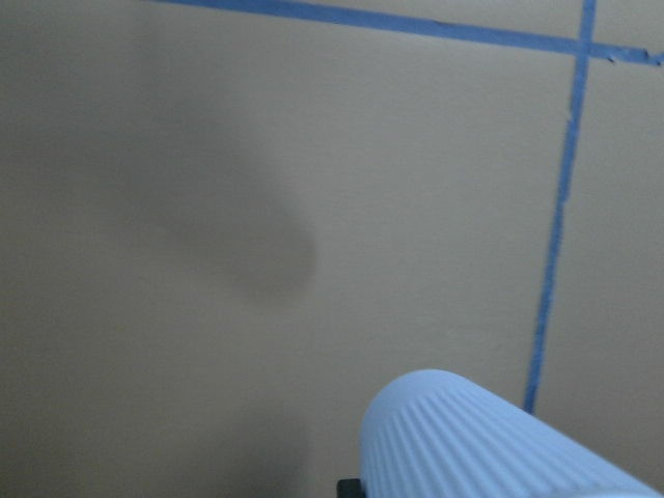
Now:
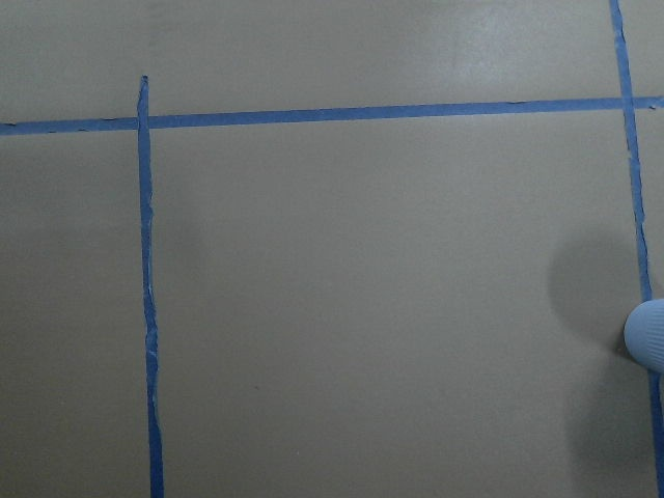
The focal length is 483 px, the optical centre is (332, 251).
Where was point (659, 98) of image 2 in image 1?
[622, 48]
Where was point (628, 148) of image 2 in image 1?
[569, 108]
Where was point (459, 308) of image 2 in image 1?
[328, 277]
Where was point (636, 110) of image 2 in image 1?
[591, 59]
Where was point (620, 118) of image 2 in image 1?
[570, 67]
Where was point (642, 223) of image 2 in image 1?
[565, 203]
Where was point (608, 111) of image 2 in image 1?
[557, 55]
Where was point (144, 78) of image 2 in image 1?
out of view
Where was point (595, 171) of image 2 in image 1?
[523, 131]
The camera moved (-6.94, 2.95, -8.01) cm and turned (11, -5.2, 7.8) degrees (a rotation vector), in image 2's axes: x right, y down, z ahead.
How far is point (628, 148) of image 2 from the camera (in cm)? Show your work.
Match in image 1: (569, 108)
Lens distortion: small
With the camera's turn undone = (569, 108) rotated by (-11, 5.2, -7.8) degrees = (598, 167)
Disparity in x = 598 - 628 = -30 px
Pixels from centre = 598 - 332 = 266 px
Depth = (focal length × move right - pixels from centre × move ahead) / disparity = (483 × (-6.94) - 266 × (-8.01)) / (-30) = (-3352.02 - (-2130.66)) / (-30) = -1221.36 / (-30) = 40.7 cm
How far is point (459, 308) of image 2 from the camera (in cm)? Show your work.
Match in image 1: (328, 277)
Lens distortion: small
With the camera's turn undone = (328, 277) rotated by (-11, 5.2, -7.8) degrees = (383, 369)
Disparity in x = 383 - 459 = -76 px
Pixels from centre = 383 - 332 = 51 px
Depth = (focal length × move right - pixels from centre × move ahead) / disparity = (483 × (-6.94) - 51 × (-8.01)) / (-76) = (-3352.02 - (-408.51)) / (-76) = -2943.51 / (-76) = 38.7 cm
